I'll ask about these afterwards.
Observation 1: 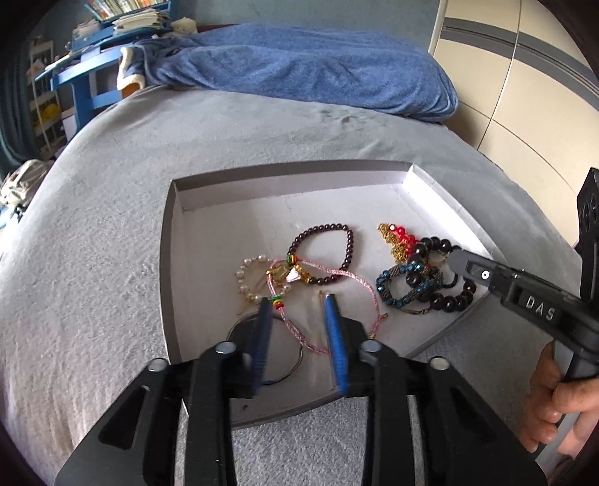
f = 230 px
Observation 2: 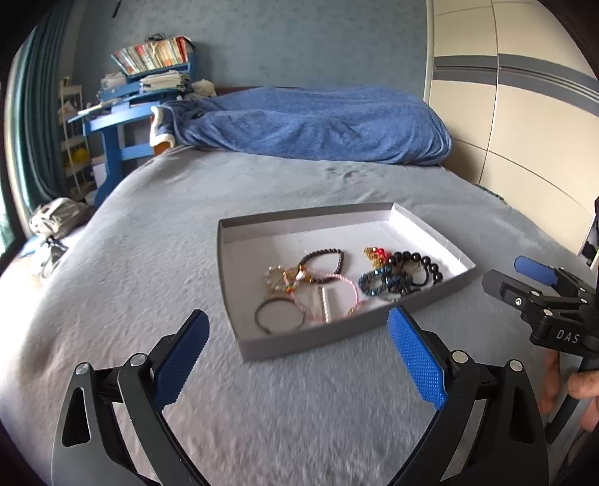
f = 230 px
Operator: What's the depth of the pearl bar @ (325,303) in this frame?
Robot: Close to 22.6 cm.
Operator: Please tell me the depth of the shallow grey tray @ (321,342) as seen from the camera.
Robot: 18.0 cm from the camera.
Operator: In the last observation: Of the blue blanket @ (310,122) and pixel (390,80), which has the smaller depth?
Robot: The blue blanket @ (310,122) sits closer.
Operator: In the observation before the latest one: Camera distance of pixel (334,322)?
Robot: 9.5 cm from the camera.
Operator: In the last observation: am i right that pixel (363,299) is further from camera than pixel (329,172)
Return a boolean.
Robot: False
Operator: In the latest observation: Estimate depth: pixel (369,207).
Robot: Estimated at 36.6 cm.
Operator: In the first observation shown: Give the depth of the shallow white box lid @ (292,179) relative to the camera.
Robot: Its depth is about 22.6 cm.
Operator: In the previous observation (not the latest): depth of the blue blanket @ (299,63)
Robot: It's about 62.4 cm away.
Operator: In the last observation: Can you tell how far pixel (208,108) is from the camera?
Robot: Depth: 95.7 cm.
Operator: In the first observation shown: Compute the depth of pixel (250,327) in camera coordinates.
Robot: I'd say 9.0 cm.
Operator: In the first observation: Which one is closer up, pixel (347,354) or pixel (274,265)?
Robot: The closer one is pixel (347,354).
